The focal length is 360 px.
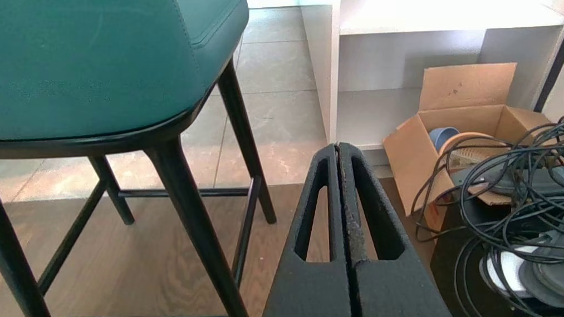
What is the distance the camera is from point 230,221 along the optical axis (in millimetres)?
974

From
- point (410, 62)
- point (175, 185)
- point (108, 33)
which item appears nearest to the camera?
point (108, 33)

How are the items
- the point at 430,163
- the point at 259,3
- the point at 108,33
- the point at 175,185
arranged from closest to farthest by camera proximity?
the point at 108,33 → the point at 175,185 → the point at 430,163 → the point at 259,3

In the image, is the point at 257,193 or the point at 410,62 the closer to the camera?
the point at 257,193

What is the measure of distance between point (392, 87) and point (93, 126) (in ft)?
3.46

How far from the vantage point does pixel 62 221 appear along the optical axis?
1027 mm

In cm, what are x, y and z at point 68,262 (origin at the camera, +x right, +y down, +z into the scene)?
(-53.1, 26.1, 91.7)

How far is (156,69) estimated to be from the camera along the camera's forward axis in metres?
0.33

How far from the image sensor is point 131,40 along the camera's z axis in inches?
12.00

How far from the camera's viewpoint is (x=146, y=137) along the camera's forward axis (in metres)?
0.37

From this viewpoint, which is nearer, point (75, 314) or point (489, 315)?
point (489, 315)

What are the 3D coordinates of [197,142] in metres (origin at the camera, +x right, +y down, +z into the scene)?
(-0.294, -0.054, 1.278)

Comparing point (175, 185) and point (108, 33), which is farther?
point (175, 185)

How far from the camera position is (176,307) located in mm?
792

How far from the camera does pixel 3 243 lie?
53.8cm

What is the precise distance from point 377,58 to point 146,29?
97.9cm

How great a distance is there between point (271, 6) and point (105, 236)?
75.77 inches

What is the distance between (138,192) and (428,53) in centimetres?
96.8

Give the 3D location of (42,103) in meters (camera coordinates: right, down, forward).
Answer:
(-0.207, -0.048, 0.323)

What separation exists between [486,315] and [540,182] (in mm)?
229

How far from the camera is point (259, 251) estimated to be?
35.02 inches

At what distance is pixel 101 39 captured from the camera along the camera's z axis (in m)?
0.29

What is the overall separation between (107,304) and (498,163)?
85.9cm
